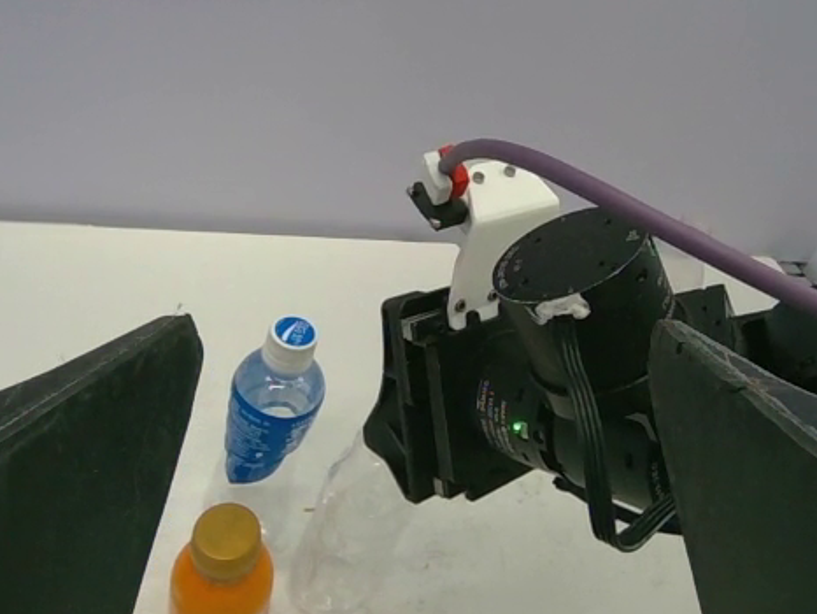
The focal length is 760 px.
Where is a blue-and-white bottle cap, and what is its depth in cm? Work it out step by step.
Pixel: (290, 346)
Edge pixels: (280, 372), (304, 318)
Size in the image = sqrt((304 - 280)**2 + (372 - 318)**2) = 59 px
Physical size ~ 3.5 cm
Depth = focal length * physical size / size in the image = 760 * 3.5 / 59 = 45.1 cm
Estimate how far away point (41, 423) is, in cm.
9.2
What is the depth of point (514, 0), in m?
0.75
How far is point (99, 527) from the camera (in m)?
0.11
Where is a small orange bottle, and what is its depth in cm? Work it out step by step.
Pixel: (221, 565)
Edge pixels: (170, 580), (272, 580)
Size in the image = 272 - 170 = 102 px
Physical size ~ 6.0 cm
Depth = focal length * physical size / size in the image = 760 * 6.0 / 102 = 44.7 cm
